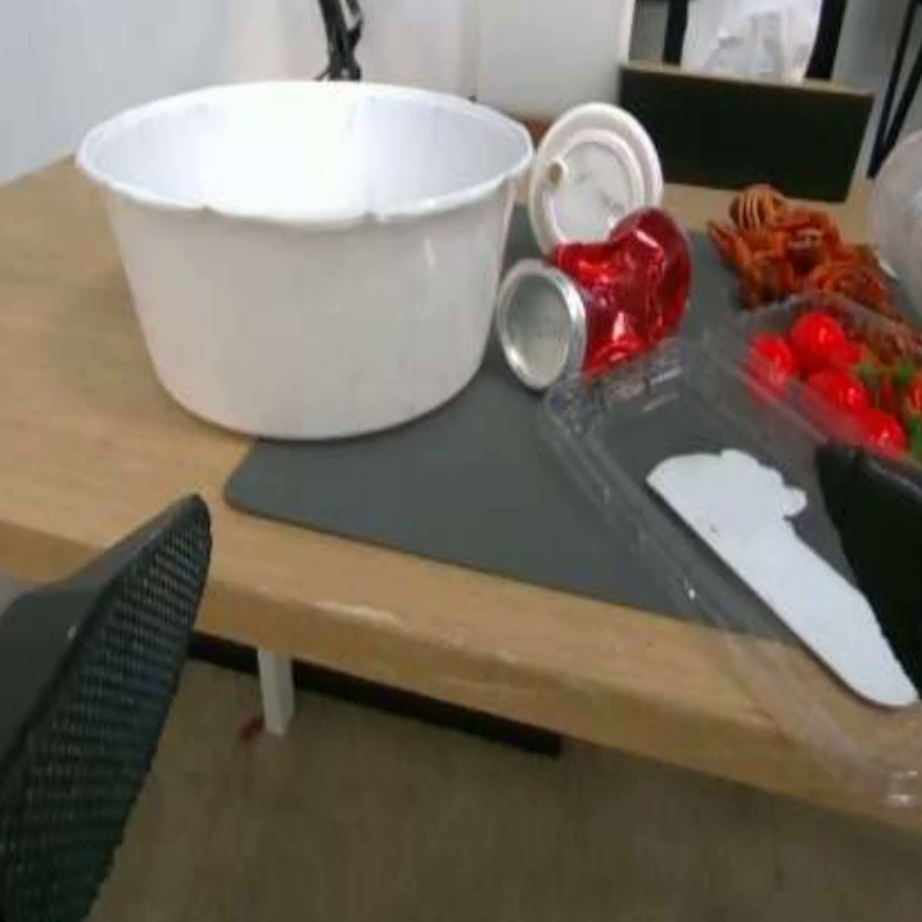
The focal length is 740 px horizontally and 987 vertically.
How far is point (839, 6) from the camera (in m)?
2.362
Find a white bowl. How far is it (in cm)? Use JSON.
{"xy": [309, 228], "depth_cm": 28.9}
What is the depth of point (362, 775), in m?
1.171
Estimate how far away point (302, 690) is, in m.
1.273
